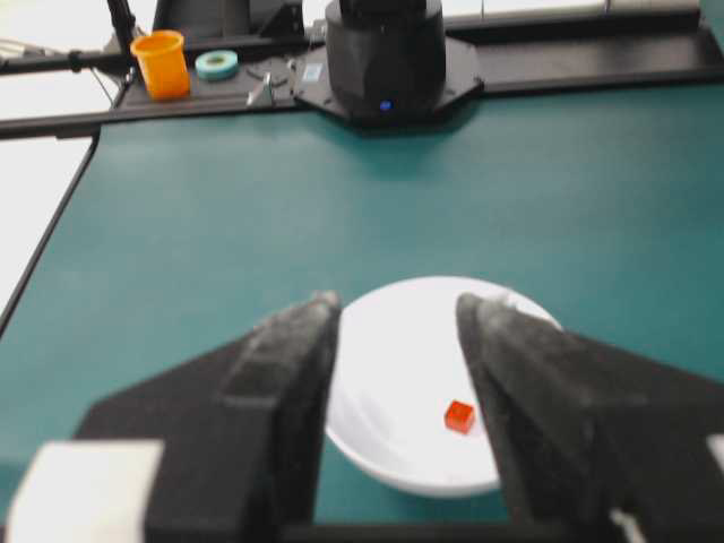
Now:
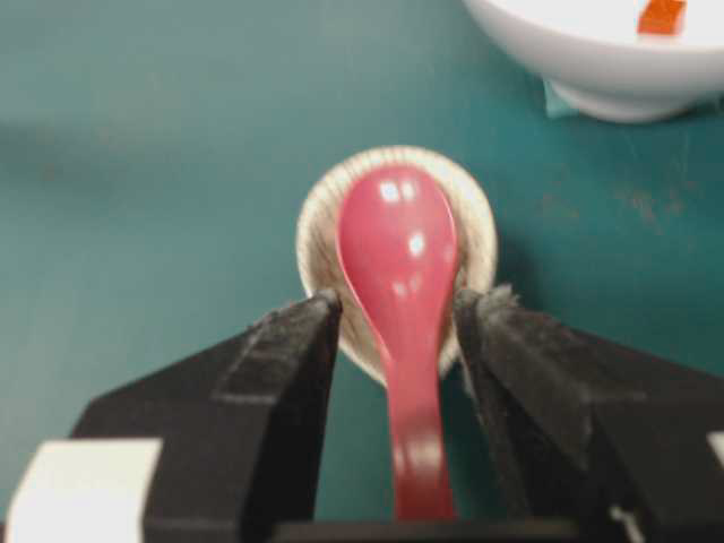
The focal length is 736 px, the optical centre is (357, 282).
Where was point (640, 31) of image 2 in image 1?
[448, 427]
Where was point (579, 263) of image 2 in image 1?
out of view
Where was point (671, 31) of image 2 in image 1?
[466, 429]
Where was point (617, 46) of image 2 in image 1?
[401, 485]
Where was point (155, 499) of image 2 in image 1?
on the gripper
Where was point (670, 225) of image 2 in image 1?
out of view
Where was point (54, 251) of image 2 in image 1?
out of view
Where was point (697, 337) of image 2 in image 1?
out of view
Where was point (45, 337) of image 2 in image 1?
out of view
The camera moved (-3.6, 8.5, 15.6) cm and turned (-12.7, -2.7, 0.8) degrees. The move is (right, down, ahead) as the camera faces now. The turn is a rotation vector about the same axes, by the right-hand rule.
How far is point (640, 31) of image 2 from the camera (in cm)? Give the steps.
Same point in image 1: (448, 427)
Lens distortion: small
Without the rotation = (448, 427) rotated by (12.7, 2.7, -0.8) degrees = (482, 261)
Disparity in y = 261 − 31 = 230 px
Pixels from centre = 261 − 282 = -21 px
Depth = (focal length × move down − pixels from centre × move ahead) ÷ disparity = (736 × 8.5 − (-21) × 15.6) ÷ 230 = (6256 − (-327.6)) ÷ 230 = 6583.6 ÷ 230 = 28.6 cm
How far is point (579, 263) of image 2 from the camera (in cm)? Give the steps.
Same point in image 1: out of view, so can't triangulate
Depth ≈ 24.8 cm
